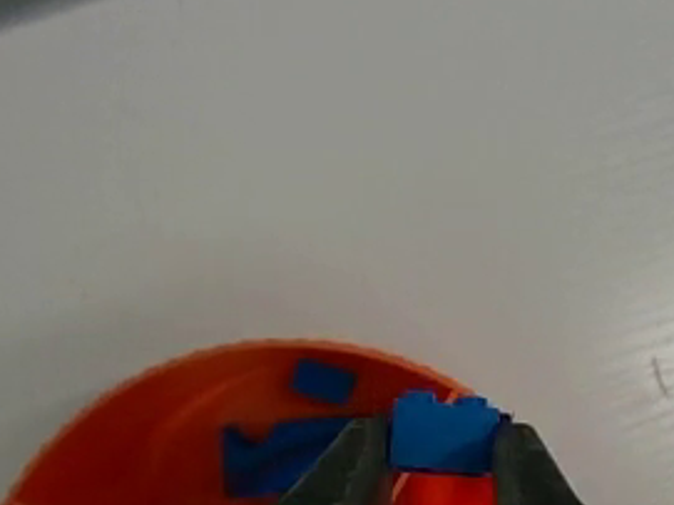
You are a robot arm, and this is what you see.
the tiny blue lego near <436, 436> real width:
1.5 centimetres
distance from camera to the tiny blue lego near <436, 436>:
13.8 centimetres
